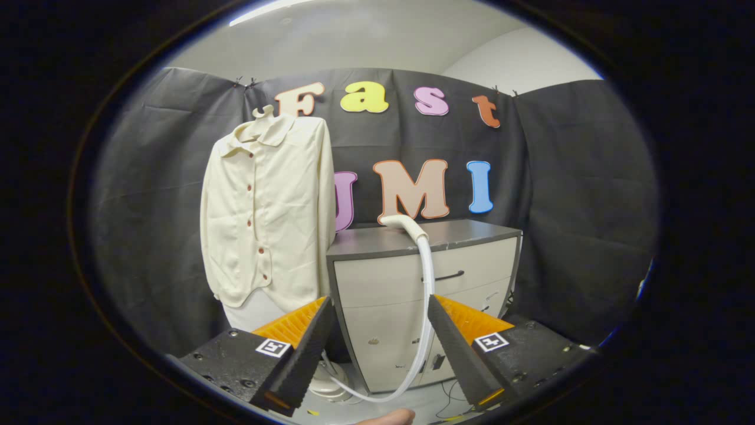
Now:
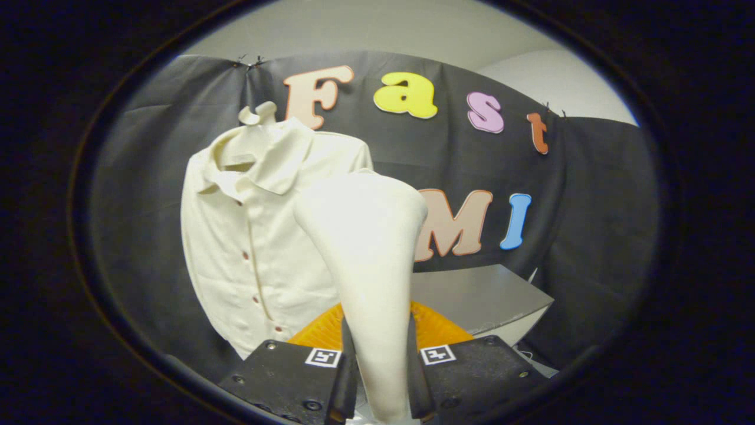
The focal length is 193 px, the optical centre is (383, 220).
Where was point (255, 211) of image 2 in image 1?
[260, 158]
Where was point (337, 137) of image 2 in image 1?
[309, 118]
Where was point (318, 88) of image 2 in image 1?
[299, 100]
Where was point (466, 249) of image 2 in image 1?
[435, 213]
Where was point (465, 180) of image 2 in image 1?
[419, 153]
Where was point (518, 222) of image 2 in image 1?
[482, 186]
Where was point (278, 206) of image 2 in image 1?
[273, 153]
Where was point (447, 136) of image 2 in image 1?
[399, 122]
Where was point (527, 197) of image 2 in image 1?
[485, 163]
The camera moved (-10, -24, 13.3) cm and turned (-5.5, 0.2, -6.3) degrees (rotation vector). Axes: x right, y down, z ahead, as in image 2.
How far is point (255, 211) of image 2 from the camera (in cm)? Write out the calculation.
In image 1: (260, 158)
Lens distortion: too large to triangulate
Depth by eye ≈ 24.9 cm
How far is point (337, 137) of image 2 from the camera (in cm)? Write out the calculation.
In image 1: (309, 118)
Lens distortion: too large to triangulate
Depth by eye ≈ 27.7 cm
